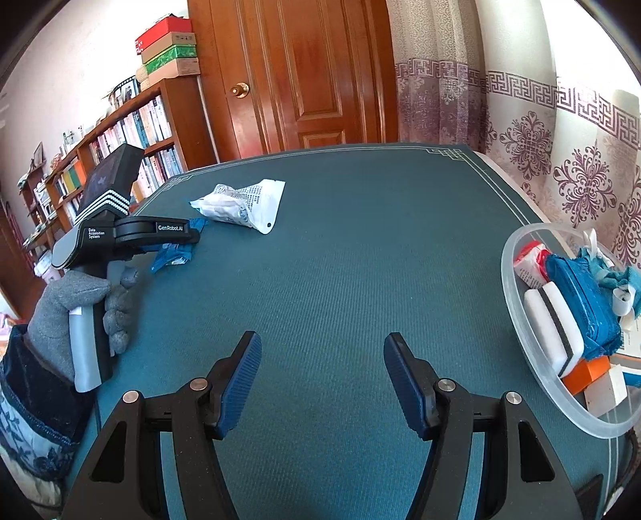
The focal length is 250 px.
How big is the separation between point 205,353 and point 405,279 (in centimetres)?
17.7

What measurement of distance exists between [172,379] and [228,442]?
0.074 metres

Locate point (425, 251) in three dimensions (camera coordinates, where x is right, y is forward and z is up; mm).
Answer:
(101, 225, 19)

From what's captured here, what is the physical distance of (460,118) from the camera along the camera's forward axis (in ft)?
1.344

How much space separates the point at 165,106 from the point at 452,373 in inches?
43.60

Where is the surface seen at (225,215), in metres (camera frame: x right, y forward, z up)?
(-0.120, 0.287, 0.070)

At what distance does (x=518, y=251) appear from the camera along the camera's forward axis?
6.58 inches

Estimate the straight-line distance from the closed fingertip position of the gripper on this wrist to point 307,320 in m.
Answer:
0.060

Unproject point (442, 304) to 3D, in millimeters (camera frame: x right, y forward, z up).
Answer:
(95, 178, -27)

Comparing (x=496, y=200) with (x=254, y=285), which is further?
(x=496, y=200)

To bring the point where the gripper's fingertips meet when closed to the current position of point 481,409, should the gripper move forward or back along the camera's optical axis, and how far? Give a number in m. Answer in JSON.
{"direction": "back", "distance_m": 0.069}

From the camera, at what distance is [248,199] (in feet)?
0.918

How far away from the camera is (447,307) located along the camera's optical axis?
0.175 meters

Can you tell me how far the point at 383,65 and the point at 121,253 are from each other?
1.015 m

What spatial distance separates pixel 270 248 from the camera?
0.856 feet

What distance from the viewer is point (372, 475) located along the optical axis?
100 mm

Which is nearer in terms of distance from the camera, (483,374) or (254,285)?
(483,374)

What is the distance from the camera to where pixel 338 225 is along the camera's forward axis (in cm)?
27.3

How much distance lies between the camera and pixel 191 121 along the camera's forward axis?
79.6 cm

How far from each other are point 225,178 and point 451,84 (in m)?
0.535

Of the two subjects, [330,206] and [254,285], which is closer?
[254,285]

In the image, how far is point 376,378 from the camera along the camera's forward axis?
0.146 meters

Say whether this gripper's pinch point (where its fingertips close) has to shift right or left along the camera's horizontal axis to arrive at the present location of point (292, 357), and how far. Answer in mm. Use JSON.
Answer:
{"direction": "left", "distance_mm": 22}

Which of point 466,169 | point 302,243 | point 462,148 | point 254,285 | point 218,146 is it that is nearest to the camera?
point 254,285

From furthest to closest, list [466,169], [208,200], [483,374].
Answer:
[466,169]
[208,200]
[483,374]

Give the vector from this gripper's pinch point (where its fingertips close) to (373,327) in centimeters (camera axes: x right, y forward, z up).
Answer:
(3.7, 4.5, -0.5)

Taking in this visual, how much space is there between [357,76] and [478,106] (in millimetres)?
528
